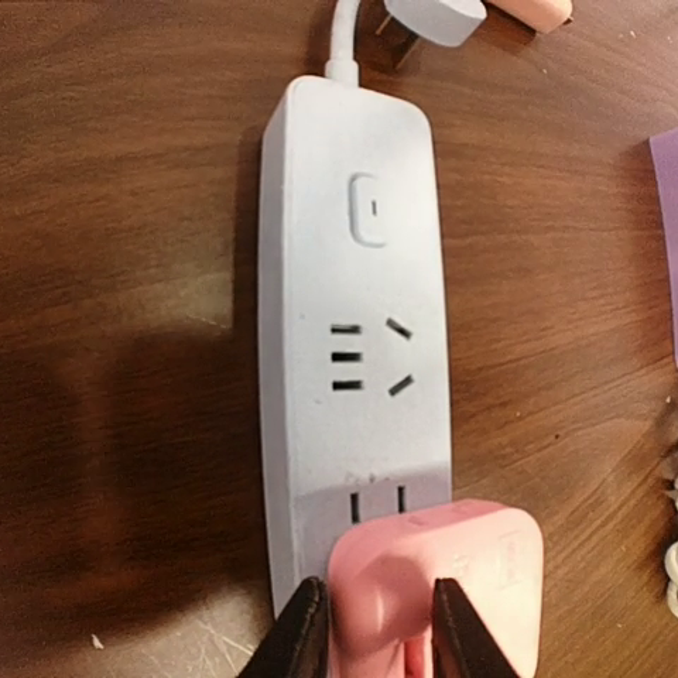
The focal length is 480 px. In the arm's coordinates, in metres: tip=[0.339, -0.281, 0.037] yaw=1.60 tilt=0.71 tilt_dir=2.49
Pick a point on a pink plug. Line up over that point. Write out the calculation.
Pink plug: pixel (475, 558)
Where the gripper would land: (378, 599)
Error right in the image ≈ 0.022 m
Error up in the image ≈ 0.007 m
Image right, in the arm's axes = (cos(yaw), sin(yaw)) = (cos(1.60), sin(1.60)) = (-0.029, 1.000)
Image up, in the arm's axes = (-sin(yaw), cos(yaw)) = (-1.000, -0.029)
Move = error right × image right + error up × image up = 0.022 × (-0.029, 1.000) + 0.007 × (-1.000, -0.029) = (-0.008, 0.022) m
Target = tip + move = (0.339, -0.281) + (-0.008, 0.022) = (0.331, -0.259) m
Length of the move = √((-0.008)² + 0.022²) = 0.023 m
Already lined up (within 0.02 m)? 0.023 ≥ 0.02, so no
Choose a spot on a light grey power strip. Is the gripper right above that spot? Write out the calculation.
Light grey power strip: pixel (355, 353)
Where the gripper would land: (378, 599)
Error right in the image ≈ 0.000 m
Error up in the image ≈ 0.055 m
Image right, in the arm's axes = (cos(yaw), sin(yaw)) = (cos(1.60), sin(1.60)) = (-0.029, 1.000)
Image up, in the arm's axes = (-sin(yaw), cos(yaw)) = (-1.000, -0.029)
Move = error right × image right + error up × image up = 0.000 × (-0.029, 1.000) + 0.055 × (-1.000, -0.029) = (-0.055, -0.002) m
Target = tip + move = (0.339, -0.281) + (-0.055, -0.002) = (0.284, -0.283) m
Length of the move = √((-0.055)² + (-0.002)²) = 0.055 m
Lined up (within 0.02 m)? 0.055 ≥ 0.02, so no
